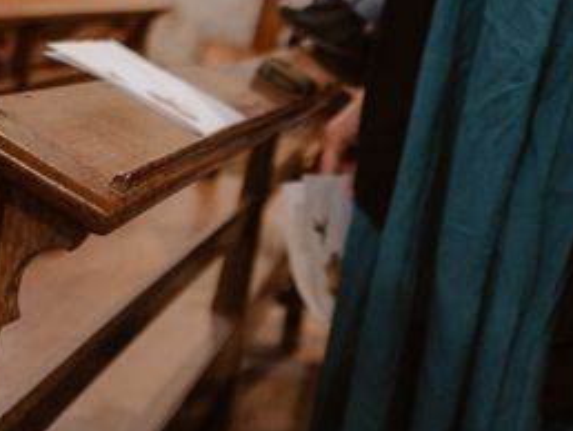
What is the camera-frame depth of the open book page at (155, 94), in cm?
142.7
